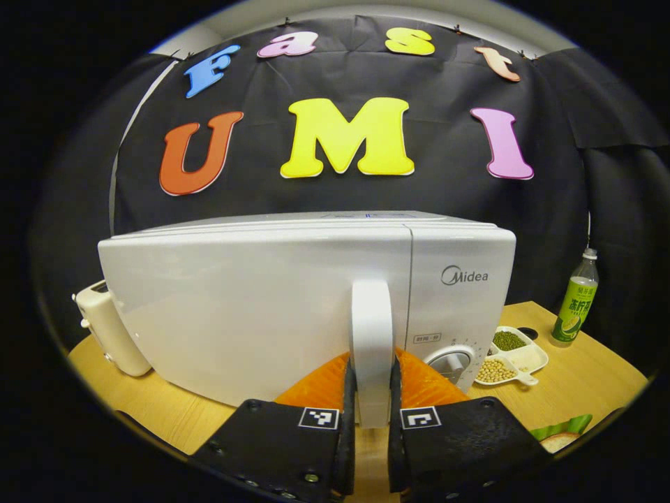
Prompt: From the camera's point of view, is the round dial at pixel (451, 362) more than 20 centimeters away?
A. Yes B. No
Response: B

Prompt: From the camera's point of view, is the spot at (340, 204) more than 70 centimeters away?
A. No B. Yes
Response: A

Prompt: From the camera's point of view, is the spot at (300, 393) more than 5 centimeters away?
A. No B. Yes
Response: B

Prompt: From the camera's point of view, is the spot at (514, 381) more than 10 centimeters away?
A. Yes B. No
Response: A

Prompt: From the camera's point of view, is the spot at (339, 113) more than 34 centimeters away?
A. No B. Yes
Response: B

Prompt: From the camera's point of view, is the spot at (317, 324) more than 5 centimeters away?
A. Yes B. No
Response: A

